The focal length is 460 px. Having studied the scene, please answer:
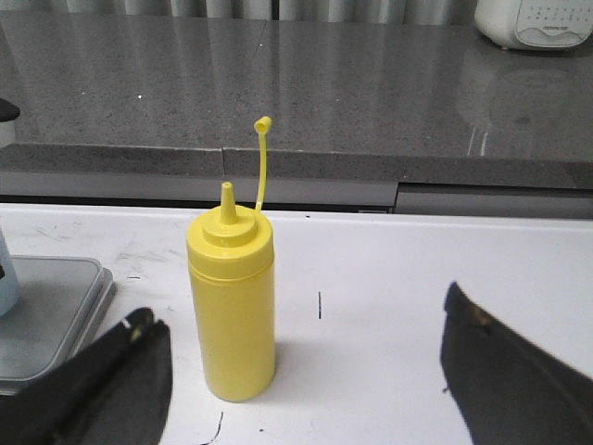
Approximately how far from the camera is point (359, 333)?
1.484ft

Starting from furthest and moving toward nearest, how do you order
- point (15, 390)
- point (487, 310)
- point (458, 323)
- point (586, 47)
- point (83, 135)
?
point (586, 47), point (83, 135), point (487, 310), point (15, 390), point (458, 323)

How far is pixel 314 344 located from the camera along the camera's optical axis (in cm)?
44.0

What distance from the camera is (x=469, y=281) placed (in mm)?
513

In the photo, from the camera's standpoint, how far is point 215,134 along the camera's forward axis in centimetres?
58.0

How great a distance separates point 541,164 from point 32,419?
23.32 inches

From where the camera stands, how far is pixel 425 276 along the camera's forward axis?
0.518 metres

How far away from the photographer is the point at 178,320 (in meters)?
0.458

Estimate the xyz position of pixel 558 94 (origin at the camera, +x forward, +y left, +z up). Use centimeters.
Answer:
(71.3, -41.0, 18.2)

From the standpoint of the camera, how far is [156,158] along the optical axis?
21.97 inches

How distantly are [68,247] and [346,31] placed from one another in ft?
2.320

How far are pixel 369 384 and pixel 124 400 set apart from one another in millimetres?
362

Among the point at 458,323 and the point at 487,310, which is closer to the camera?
the point at 458,323

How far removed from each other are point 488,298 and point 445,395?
0.459 ft

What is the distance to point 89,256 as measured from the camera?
0.532 m

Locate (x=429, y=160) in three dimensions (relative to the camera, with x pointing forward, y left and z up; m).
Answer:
(0.551, -0.163, 0.061)

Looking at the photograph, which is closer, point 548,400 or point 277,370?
point 548,400
